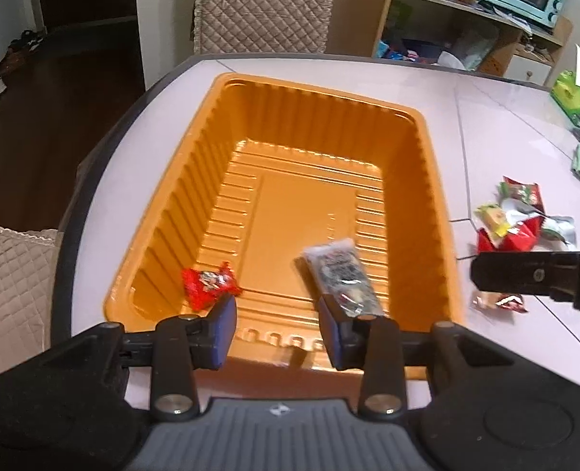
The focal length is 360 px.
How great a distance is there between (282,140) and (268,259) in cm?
14.4

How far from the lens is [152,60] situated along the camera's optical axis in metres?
1.232

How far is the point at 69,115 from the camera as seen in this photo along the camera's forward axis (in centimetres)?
147.4

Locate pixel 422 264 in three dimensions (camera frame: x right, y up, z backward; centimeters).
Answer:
(10.0, -2.2, -25.8)

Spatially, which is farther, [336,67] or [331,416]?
[336,67]

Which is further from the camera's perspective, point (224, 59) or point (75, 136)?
point (75, 136)

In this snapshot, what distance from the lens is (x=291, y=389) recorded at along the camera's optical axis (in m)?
0.235

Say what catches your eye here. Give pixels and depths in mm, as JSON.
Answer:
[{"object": "orange tray", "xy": [433, 181], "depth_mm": 281}, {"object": "red candy wrapper", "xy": [209, 285], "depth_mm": 251}]

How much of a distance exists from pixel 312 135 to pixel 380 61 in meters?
0.308

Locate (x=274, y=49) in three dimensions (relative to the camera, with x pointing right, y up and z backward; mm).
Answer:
(-47, 604, -1054)

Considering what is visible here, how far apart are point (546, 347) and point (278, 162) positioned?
334 millimetres

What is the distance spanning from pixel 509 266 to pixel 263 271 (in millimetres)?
194

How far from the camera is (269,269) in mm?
287

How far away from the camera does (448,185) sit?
1.256 feet

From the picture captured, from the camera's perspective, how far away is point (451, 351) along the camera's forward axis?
0.261 feet

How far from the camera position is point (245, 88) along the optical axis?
33.6cm

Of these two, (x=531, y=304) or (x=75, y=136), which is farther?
(x=75, y=136)

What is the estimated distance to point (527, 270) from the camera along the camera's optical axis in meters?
0.120
